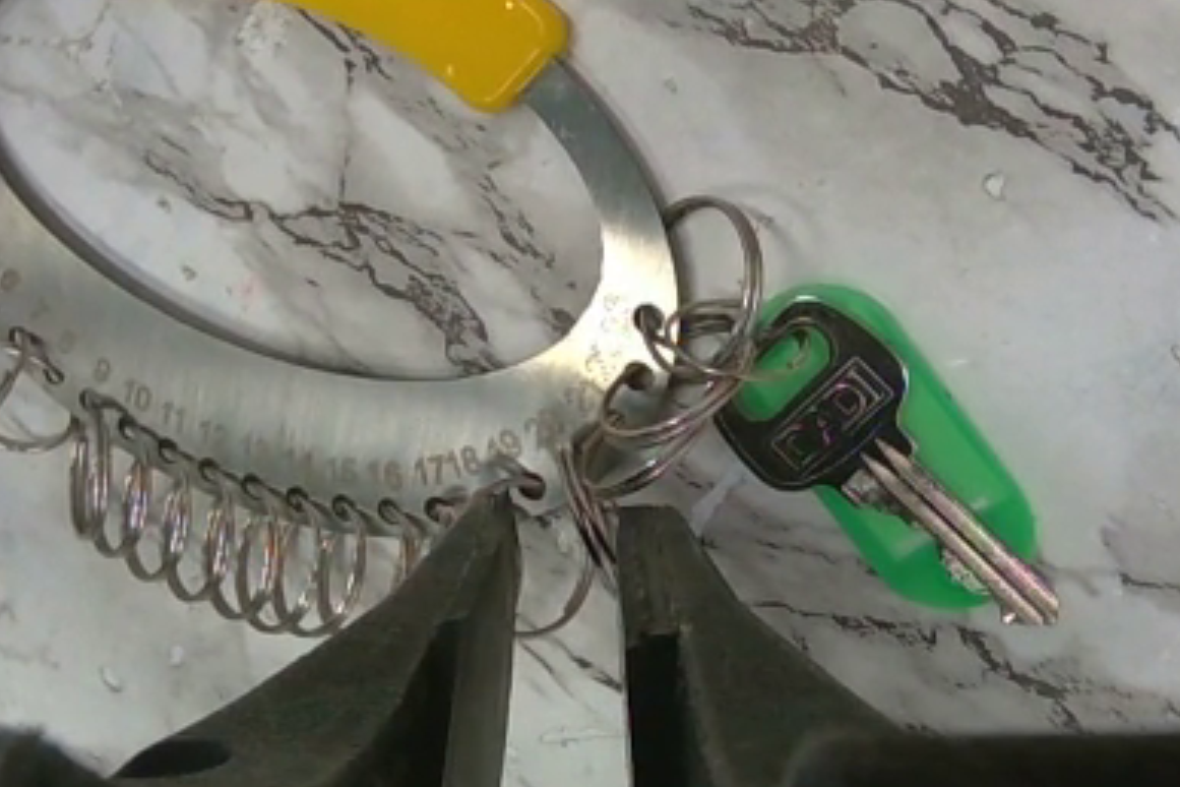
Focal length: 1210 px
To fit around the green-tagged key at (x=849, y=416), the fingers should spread 2.2 cm.
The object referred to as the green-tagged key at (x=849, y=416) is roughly 4.7 cm long.
